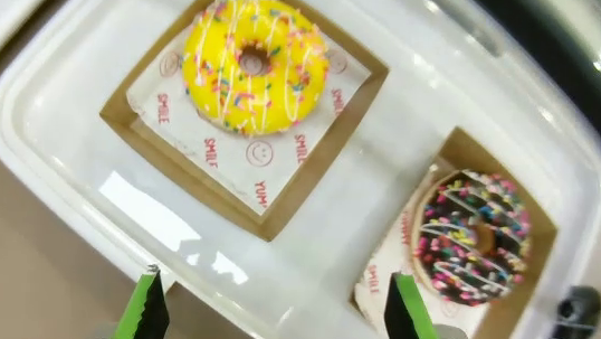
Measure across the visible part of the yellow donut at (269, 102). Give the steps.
True size: about 9.0 cm
Edges: (183, 62), (326, 70)
Size in the image = sqrt((326 - 183)^2 + (70 - 62)^2) = 143 px
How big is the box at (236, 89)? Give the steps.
True size: about 13.5 cm
Edges: (164, 34), (332, 162)
Size in the image = sqrt((332 - 164)^2 + (162 - 34)^2) = 211 px
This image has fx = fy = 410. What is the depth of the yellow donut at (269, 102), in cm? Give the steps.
Distance from the camera = focal length * true size / size in the image = 410 * 9.0 / 143 = 25.8 cm
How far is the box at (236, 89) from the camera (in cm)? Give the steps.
Distance from the camera = focal length * true size / size in the image = 410 * 13.5 / 211 = 26.2 cm
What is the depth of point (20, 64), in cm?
23.9
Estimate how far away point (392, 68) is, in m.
0.290
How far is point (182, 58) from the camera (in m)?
0.249
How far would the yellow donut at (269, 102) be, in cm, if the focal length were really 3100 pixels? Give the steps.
Distance from the camera = focal length * true size / size in the image = 3100 * 9.0 / 143 = 195.1 cm
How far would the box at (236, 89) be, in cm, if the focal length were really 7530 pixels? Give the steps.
Distance from the camera = focal length * true size / size in the image = 7530 * 13.5 / 211 = 481.8 cm
